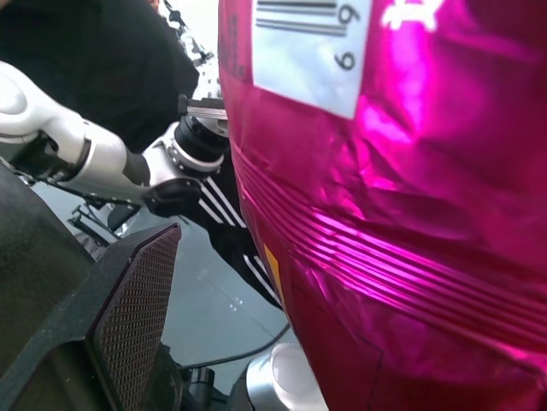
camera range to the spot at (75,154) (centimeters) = 29.0
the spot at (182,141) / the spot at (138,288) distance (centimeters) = 28.5
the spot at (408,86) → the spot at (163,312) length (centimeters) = 8.3
